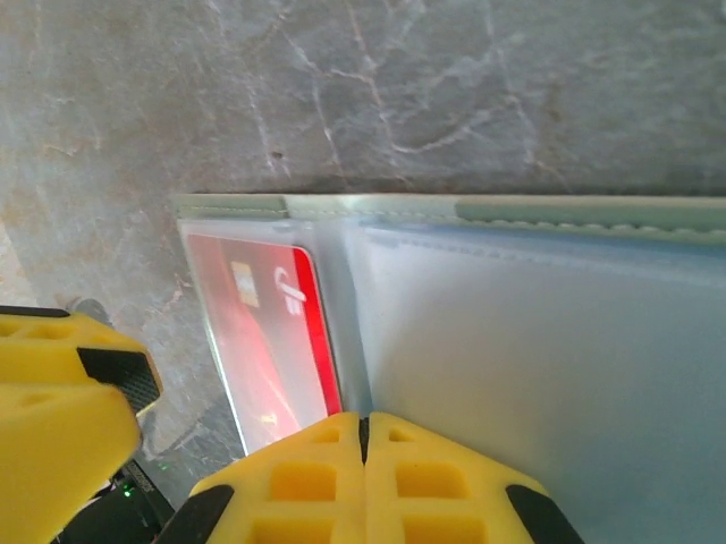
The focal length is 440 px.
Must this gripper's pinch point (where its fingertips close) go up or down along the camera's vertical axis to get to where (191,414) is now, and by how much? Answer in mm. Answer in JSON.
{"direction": "down", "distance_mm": 37}

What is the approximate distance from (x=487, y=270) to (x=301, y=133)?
0.046 m

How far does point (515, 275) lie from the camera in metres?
0.070

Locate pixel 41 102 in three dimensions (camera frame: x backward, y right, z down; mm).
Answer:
(-211, -157, -80)

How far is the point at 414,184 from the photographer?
0.243 feet

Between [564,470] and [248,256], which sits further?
[248,256]

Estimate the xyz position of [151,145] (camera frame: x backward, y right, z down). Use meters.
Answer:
(-0.142, -0.069, -0.039)

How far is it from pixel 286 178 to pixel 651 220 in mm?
71

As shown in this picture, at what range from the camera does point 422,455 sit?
0.072 meters

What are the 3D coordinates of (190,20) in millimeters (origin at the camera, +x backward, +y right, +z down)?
(-103, -42, -58)

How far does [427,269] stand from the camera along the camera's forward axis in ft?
0.265

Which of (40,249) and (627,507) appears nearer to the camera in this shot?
(627,507)

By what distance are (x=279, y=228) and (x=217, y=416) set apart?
12.4 centimetres

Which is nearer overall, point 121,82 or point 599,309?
point 599,309

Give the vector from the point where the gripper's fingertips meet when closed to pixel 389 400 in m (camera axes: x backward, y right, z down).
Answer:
(-0.003, 0.004, -0.007)

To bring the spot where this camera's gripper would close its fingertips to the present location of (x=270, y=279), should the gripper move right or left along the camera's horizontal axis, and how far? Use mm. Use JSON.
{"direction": "left", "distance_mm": 25}

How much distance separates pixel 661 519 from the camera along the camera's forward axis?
2.61 inches

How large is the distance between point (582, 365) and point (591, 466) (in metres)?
0.018

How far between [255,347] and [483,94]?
0.096 metres

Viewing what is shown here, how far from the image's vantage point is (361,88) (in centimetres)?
7.5

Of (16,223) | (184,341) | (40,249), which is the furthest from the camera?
(16,223)

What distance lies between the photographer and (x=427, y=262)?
8.1 centimetres

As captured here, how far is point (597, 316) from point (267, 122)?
0.074 meters

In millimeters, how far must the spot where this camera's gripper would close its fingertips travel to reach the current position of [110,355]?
70

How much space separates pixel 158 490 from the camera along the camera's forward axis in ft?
1.266

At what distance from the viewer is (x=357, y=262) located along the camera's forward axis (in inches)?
3.63

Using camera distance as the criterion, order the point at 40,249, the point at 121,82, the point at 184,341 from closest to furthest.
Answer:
the point at 121,82 → the point at 184,341 → the point at 40,249
